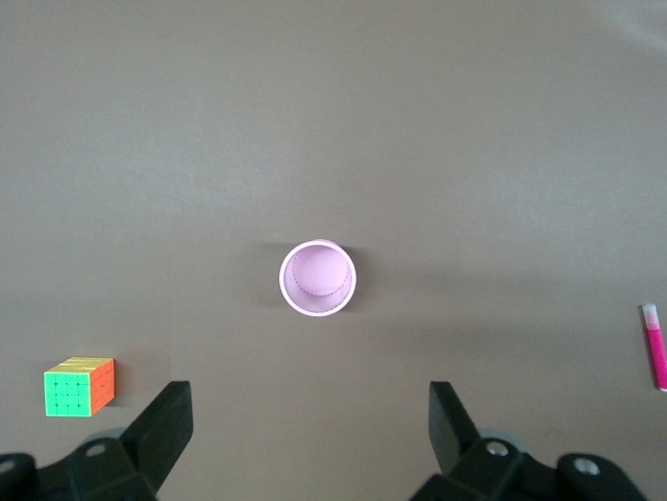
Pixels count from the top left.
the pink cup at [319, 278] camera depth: 570 millimetres
